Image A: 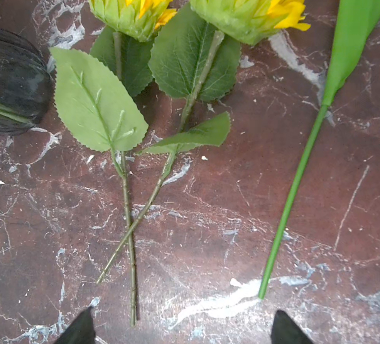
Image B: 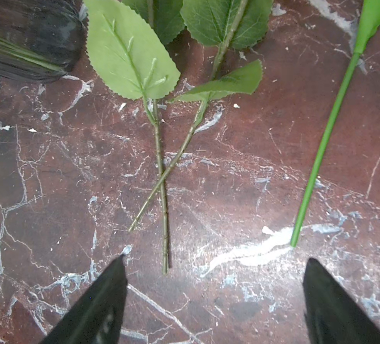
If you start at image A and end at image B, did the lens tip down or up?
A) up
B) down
B) down
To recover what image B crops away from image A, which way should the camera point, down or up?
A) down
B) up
B) up
